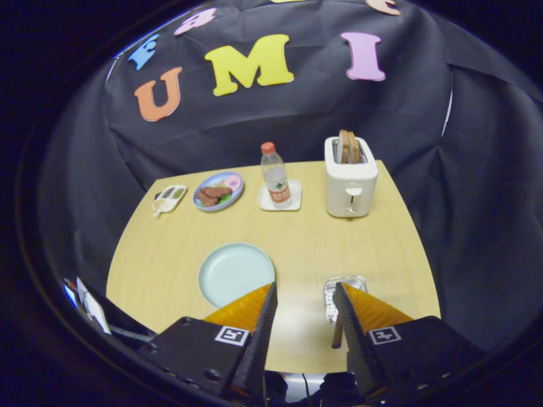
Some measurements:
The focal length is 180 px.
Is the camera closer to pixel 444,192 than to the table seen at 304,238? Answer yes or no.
No
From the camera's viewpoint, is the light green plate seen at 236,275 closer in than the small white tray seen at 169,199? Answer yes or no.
Yes
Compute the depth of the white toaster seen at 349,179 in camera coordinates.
36.7cm
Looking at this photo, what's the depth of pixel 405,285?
28.7cm
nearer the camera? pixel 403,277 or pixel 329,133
Pixel 403,277
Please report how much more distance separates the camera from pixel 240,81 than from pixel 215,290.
16.0cm
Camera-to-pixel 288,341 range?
27.3cm
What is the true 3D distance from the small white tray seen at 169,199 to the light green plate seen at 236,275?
51.6cm
